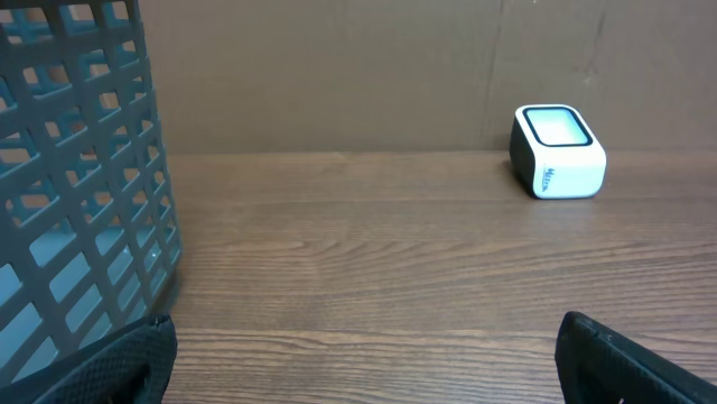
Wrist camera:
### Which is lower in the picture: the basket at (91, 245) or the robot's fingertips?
the robot's fingertips

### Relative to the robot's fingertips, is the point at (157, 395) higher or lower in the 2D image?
lower

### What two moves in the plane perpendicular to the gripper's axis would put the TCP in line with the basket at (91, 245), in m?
left: 0.146 m, then down: 0.035 m

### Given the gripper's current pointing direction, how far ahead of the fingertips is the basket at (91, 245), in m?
0.096 m

